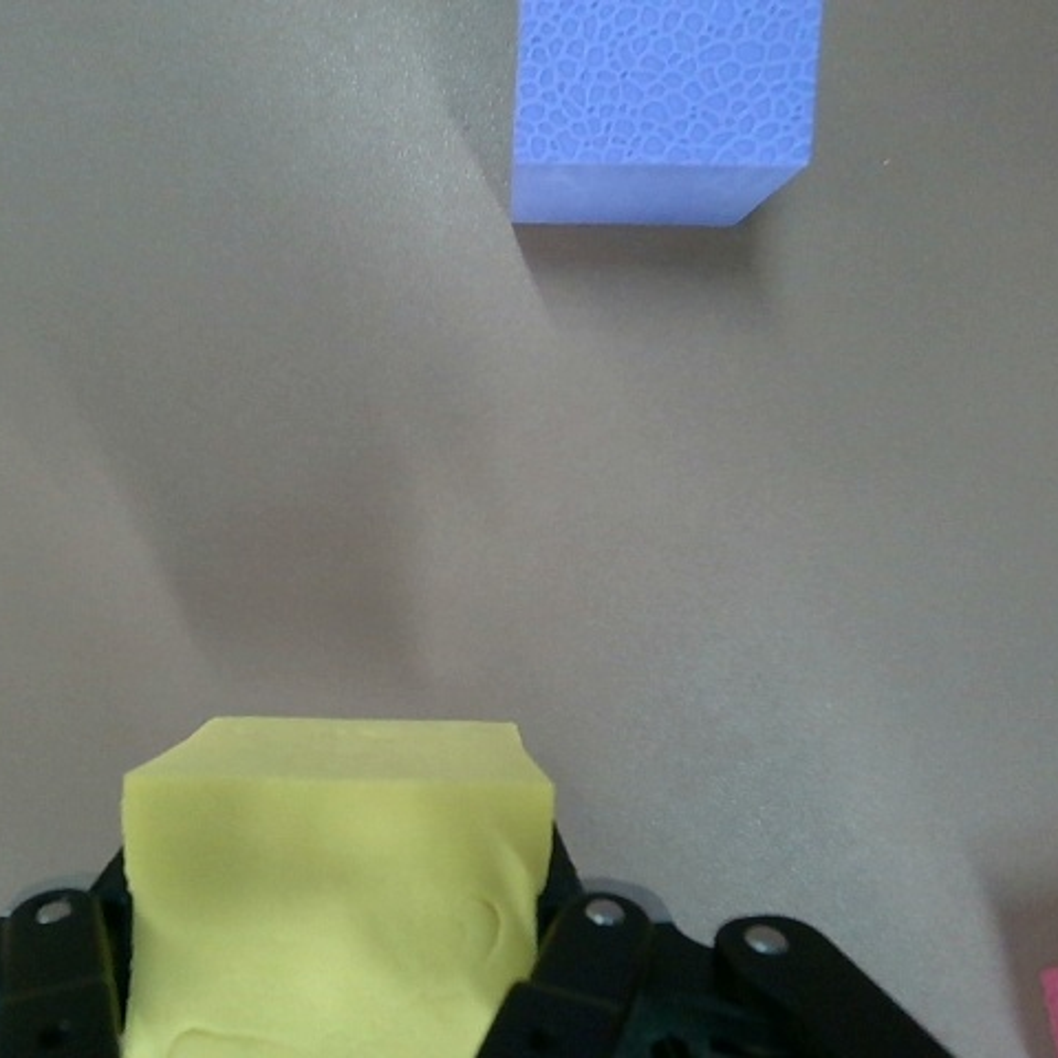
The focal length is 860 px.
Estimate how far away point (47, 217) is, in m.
0.252
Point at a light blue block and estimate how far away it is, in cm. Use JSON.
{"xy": [666, 111], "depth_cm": 17.4}
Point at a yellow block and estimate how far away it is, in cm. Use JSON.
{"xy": [338, 876], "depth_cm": 12.1}
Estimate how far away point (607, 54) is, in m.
0.174
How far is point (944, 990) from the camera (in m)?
0.264
